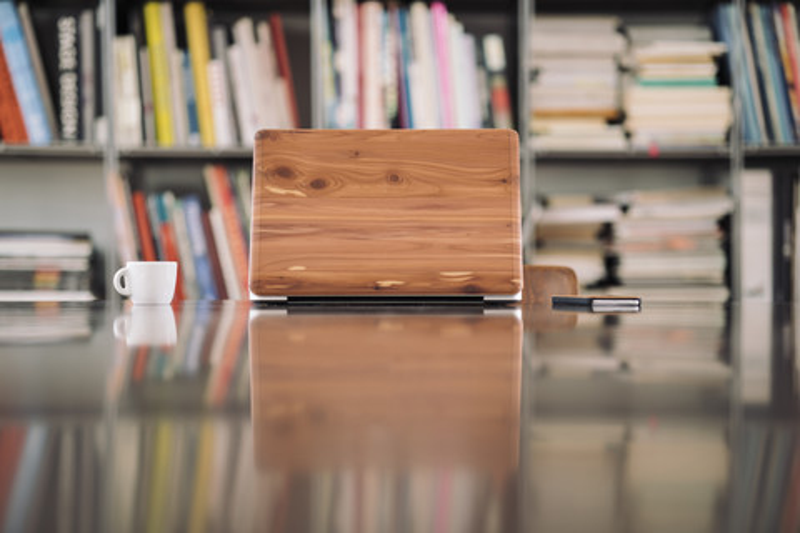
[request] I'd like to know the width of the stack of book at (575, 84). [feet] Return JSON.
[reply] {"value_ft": 0.5}
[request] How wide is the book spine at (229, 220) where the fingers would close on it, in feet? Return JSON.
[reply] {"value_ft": 0.1}
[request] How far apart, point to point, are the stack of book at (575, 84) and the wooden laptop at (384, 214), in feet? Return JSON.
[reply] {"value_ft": 2.8}
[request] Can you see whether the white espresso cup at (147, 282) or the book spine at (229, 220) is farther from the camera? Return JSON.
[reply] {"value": "book spine"}
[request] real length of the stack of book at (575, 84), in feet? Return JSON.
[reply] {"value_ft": 0.8}
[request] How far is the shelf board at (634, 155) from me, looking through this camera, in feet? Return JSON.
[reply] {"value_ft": 7.6}
